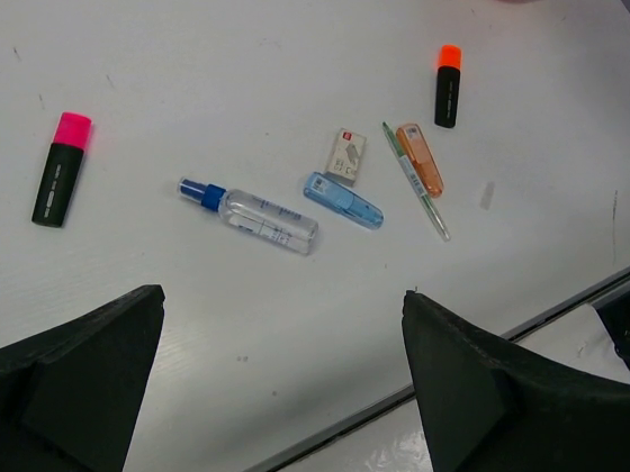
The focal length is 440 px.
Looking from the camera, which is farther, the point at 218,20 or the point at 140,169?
the point at 218,20

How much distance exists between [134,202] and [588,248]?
0.491 metres

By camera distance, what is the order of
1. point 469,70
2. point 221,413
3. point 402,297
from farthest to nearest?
point 469,70, point 402,297, point 221,413

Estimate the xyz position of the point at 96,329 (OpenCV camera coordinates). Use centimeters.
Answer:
(-5.1, 2.2, 10.0)

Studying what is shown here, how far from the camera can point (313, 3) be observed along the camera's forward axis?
1.701 feet

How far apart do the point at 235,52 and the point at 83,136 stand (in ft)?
0.596

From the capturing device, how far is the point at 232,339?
37.7cm

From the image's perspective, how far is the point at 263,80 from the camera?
468 mm

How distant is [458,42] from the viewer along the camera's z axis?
22.02 inches

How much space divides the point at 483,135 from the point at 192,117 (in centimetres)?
32.8

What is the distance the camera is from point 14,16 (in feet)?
1.369

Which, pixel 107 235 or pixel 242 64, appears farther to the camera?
pixel 242 64

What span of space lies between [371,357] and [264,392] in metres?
0.103

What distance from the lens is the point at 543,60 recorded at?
589mm

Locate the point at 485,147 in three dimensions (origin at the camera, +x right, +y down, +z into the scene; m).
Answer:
(0.196, -0.101, 0.517)

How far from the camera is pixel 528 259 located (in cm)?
48.4

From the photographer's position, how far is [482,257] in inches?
18.49

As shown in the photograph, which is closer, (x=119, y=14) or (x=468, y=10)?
(x=119, y=14)

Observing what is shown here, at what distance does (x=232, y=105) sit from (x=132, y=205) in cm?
14.5

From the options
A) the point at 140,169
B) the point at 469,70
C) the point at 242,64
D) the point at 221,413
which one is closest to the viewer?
the point at 221,413

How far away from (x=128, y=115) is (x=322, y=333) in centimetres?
27.5

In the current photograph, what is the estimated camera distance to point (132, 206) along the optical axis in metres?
0.390

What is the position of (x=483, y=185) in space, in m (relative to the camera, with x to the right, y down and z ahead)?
(0.187, -0.055, 0.499)
